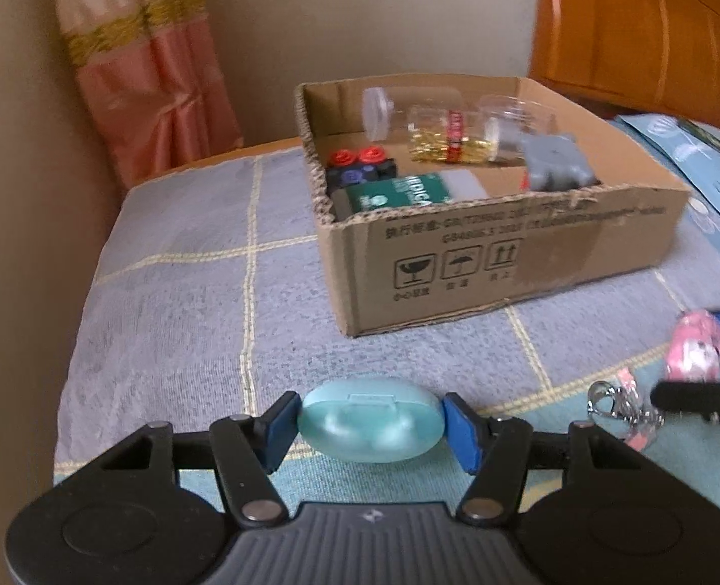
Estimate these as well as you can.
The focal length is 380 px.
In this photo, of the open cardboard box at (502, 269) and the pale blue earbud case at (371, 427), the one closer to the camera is the pale blue earbud case.
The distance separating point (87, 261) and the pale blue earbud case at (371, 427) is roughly 59 cm.
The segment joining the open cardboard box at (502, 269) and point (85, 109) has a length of 68 cm.
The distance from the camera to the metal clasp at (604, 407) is 17 cm.
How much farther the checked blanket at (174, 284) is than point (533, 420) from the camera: 7 cm.
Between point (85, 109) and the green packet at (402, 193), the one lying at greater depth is point (85, 109).
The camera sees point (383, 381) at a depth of 14 cm.
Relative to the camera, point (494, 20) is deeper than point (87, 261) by 20 cm.
